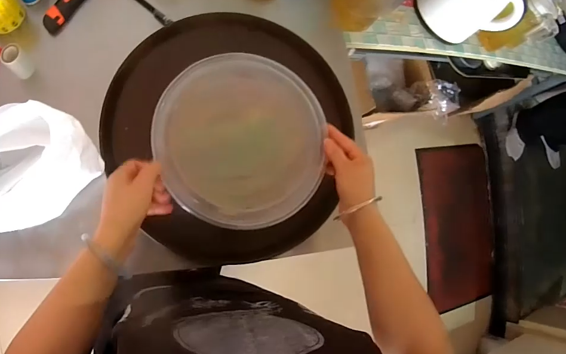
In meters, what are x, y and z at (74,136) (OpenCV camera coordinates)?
(-0.239, -0.049, 0.374)

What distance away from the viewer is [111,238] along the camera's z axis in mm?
340

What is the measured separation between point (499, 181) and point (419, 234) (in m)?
0.511

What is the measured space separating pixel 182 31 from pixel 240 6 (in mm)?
168

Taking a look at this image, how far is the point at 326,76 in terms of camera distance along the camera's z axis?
593 millimetres

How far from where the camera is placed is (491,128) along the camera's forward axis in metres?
1.501

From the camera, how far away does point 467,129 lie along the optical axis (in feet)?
5.281

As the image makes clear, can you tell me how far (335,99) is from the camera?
59.7 cm

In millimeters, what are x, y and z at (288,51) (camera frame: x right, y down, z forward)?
(15, -202, 573)

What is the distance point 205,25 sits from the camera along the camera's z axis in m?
0.539

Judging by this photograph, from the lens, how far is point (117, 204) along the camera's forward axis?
14.43 inches

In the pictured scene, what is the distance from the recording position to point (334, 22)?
638mm

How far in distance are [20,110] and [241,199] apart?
0.306 meters

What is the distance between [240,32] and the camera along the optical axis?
1.820 feet

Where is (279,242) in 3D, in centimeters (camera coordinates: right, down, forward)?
(-0.4, 9.5, 53.4)
